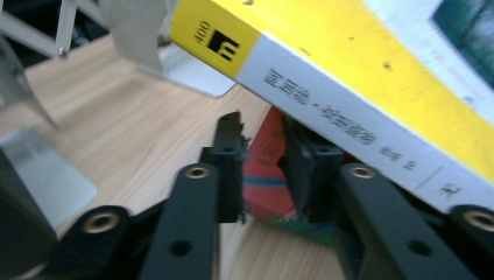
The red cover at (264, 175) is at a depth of 164 mm.
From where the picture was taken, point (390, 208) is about 61 mm away.
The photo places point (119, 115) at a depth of 276 mm.
